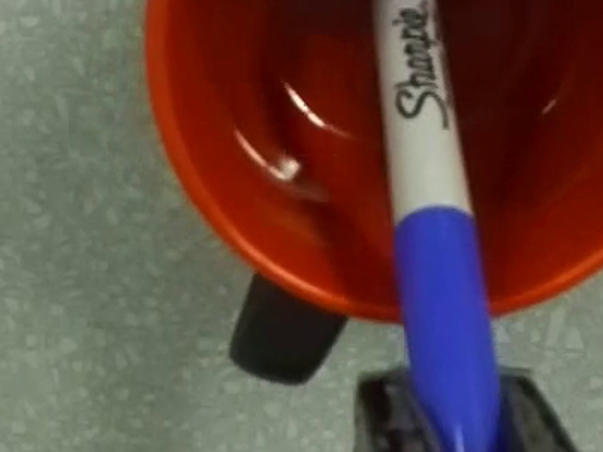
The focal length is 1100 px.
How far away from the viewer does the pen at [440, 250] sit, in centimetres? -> 17.5 centimetres
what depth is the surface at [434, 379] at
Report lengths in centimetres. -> 16.2 centimetres
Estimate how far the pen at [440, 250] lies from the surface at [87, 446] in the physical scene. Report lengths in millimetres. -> 147 millimetres
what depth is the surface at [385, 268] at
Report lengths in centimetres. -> 20.4 centimetres
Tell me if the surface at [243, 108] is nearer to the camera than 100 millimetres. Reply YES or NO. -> NO
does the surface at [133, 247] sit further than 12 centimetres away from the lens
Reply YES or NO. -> YES
